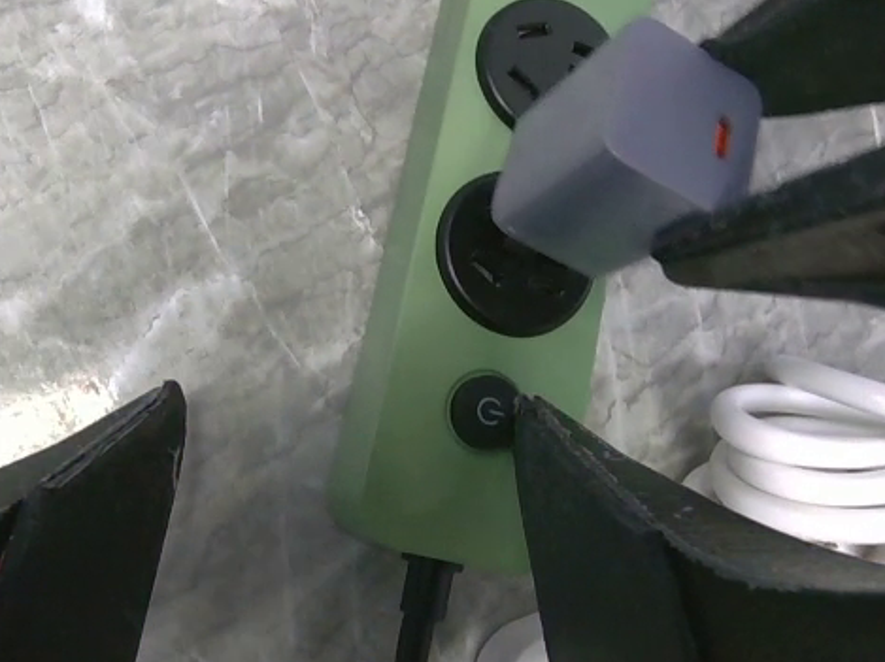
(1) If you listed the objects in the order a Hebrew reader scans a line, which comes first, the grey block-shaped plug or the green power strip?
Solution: The grey block-shaped plug
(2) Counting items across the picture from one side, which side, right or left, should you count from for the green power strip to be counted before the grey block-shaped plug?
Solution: Left
